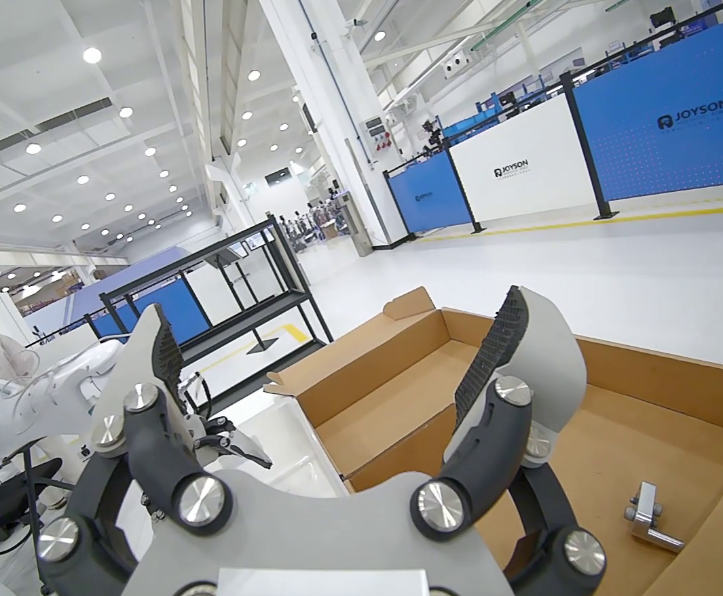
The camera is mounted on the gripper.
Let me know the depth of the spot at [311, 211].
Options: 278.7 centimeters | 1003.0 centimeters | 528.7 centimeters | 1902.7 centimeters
528.7 centimeters
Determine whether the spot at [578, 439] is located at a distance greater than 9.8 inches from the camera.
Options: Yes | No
Yes
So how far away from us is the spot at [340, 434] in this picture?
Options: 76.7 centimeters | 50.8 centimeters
50.8 centimeters
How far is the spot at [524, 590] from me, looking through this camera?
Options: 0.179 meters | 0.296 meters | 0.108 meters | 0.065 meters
0.065 meters
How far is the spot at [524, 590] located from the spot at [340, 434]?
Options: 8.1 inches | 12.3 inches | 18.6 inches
18.6 inches
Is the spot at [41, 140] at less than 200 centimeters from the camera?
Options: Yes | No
No
